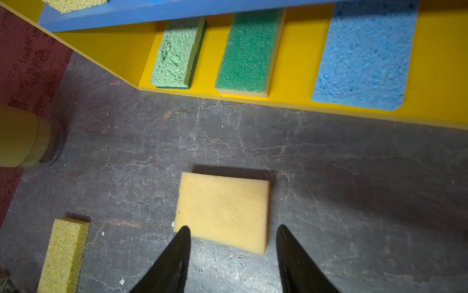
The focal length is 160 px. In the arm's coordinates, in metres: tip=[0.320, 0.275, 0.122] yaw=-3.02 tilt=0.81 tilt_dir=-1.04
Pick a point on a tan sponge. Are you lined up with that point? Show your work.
Tan sponge: pixel (224, 210)
Where the gripper would land if lowered vertically: (261, 214)
Gap right in the picture ≈ -0.043 m
Gap up in the picture ≈ 0.002 m
Picture right, in the arm's axes = (cos(yaw), sin(yaw)) = (cos(-3.02), sin(-3.02)) = (-0.993, -0.121)
Picture up, in the arm's axes = (-sin(yaw), cos(yaw)) = (0.121, -0.993)
Move = gap right × picture right + gap up × picture up = -0.043 × (-0.993, -0.121) + 0.002 × (0.121, -0.993) = (0.043, 0.003) m
Goal = tip + move = (0.320, 0.275) + (0.043, 0.003) = (0.363, 0.278) m
Length of the move = √(0.043² + 0.003²) = 0.043 m
Lined up (within 0.02 m)? 0.043 ≥ 0.02, so no
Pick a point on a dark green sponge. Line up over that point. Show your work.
Dark green sponge: pixel (249, 53)
Where the gripper would land if lowered vertically: (261, 214)
Gap right in the picture ≈ -0.002 m
Gap up in the picture ≈ 0.179 m
Picture right, in the arm's axes = (cos(yaw), sin(yaw)) = (cos(-3.02), sin(-3.02)) = (-0.993, -0.121)
Picture up, in the arm's axes = (-sin(yaw), cos(yaw)) = (0.121, -0.993)
Move = gap right × picture right + gap up × picture up = -0.002 × (-0.993, -0.121) + 0.179 × (0.121, -0.993) = (0.024, -0.178) m
Goal = tip + move = (0.320, 0.275) + (0.024, -0.178) = (0.344, 0.097) m
Length of the move = √(0.024² + (-0.178)²) = 0.180 m
Lined up before moving (within 0.02 m)? 0.180 ≥ 0.02, so no
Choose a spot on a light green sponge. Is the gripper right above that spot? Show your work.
Light green sponge: pixel (177, 53)
Where the gripper would land if lowered vertically: (261, 214)
Gap right in the picture ≈ -0.117 m
Gap up in the picture ≈ 0.218 m
Picture right, in the arm's axes = (cos(yaw), sin(yaw)) = (cos(-3.02), sin(-3.02)) = (-0.993, -0.121)
Picture up, in the arm's axes = (-sin(yaw), cos(yaw)) = (0.121, -0.993)
Move = gap right × picture right + gap up × picture up = -0.117 × (-0.993, -0.121) + 0.218 × (0.121, -0.993) = (0.143, -0.202) m
Goal = tip + move = (0.320, 0.275) + (0.143, -0.202) = (0.463, 0.073) m
Length of the move = √(0.143² + (-0.202)²) = 0.247 m
Lined up (within 0.02 m)? 0.247 ≥ 0.02, so no
